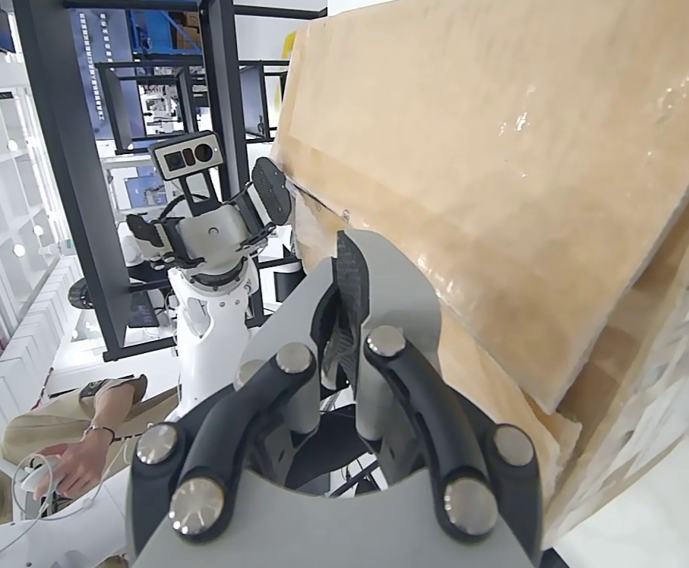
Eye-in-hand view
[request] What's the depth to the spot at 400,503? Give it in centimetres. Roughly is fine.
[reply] roughly 6 cm
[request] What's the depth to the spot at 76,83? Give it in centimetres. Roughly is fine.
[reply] roughly 76 cm
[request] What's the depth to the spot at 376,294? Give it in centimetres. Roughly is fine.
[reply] roughly 9 cm
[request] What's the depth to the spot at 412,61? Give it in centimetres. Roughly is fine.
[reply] roughly 17 cm
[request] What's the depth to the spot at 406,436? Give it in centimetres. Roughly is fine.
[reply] roughly 8 cm
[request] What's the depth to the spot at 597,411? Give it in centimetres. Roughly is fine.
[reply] roughly 13 cm
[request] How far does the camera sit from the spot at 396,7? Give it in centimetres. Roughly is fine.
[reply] roughly 17 cm
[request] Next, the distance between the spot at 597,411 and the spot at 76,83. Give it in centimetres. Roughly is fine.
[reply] roughly 105 cm
